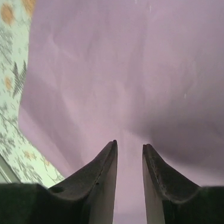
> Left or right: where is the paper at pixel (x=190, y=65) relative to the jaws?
right
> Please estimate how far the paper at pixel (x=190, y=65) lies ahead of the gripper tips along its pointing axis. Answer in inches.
1.6
